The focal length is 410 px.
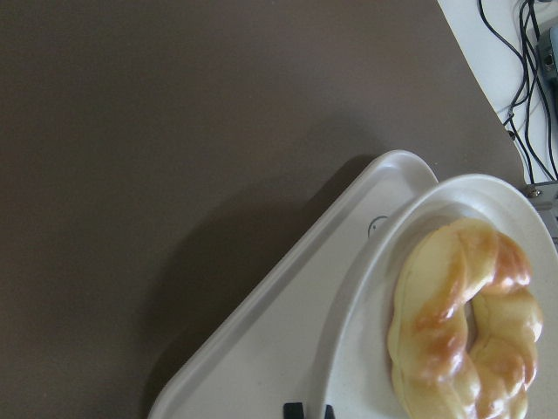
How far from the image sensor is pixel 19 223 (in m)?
0.146

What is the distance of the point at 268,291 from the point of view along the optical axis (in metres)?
0.195

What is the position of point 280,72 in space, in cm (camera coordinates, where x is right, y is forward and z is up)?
(0.0, 21.6, 7.4)

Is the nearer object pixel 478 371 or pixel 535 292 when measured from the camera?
pixel 478 371

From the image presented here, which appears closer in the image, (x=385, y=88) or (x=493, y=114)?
(x=385, y=88)

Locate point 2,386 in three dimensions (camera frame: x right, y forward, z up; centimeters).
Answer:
(-9.5, 13.8, -6.0)

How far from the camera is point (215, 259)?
0.608 feet

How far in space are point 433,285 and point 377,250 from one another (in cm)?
3.1

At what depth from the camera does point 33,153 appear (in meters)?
0.151

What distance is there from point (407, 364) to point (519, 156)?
0.247 m

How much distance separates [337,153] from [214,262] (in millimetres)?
97

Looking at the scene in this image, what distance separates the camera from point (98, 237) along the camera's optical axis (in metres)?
0.160

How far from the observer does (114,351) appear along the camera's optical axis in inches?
6.25

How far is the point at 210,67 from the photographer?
0.194 metres

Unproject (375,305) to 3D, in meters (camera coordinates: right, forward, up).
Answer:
(0.044, 0.187, -0.043)

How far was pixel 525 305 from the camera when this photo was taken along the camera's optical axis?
0.202 m

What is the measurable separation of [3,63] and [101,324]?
0.341 ft

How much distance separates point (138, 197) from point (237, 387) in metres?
0.095

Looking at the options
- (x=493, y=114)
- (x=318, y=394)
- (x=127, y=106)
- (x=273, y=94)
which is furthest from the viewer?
(x=493, y=114)

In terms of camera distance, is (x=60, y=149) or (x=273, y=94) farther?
(x=273, y=94)

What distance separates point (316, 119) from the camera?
0.741ft

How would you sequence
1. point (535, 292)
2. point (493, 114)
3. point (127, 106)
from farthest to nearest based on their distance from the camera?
point (493, 114) → point (535, 292) → point (127, 106)

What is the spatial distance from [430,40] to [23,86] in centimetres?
25.8
